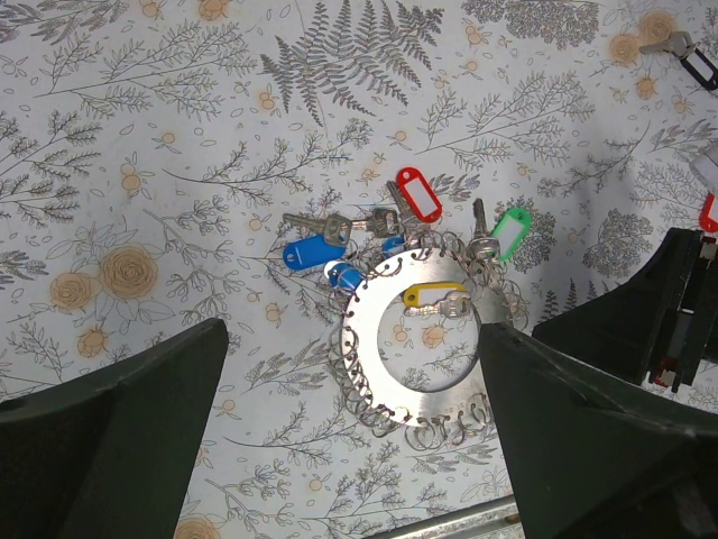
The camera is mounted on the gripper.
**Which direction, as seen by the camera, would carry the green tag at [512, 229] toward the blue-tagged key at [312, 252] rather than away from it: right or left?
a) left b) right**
a) left

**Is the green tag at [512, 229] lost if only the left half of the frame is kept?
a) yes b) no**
a) yes

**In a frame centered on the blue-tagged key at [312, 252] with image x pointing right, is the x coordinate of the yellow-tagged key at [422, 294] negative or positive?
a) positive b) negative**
a) positive

